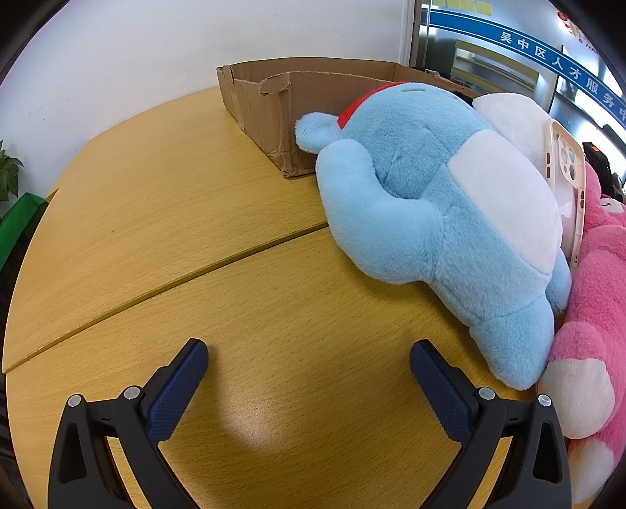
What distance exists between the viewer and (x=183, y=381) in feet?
0.253

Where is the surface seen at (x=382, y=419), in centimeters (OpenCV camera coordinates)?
(3.4, 7.8, 9.2)

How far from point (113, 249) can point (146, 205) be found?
0.053 meters

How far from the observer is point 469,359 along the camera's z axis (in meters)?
0.108

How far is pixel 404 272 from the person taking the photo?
9.7 cm

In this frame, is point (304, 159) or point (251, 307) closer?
point (251, 307)

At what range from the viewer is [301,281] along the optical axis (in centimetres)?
13.8

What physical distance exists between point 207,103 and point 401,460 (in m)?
0.647

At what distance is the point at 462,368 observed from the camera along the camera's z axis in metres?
0.106

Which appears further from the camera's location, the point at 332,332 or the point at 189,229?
the point at 189,229

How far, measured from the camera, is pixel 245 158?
0.756ft

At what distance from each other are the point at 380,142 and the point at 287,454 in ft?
0.509

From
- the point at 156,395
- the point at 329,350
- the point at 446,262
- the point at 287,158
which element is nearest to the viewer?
the point at 156,395

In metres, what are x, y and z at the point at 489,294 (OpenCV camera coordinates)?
(0.072, 0.015, 0.078)

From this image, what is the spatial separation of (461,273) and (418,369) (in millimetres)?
48

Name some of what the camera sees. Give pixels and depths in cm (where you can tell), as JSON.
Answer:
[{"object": "cream phone case", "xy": [564, 183]}, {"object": "pink plush", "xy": [601, 314]}, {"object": "light-blue plush", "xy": [439, 219], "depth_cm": 8.8}, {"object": "wooden table", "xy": [155, 219], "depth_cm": 16.3}, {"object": "torn cardboard box", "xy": [297, 101], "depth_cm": 14.0}]

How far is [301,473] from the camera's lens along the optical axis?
0.243 ft

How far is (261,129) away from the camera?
19.8cm
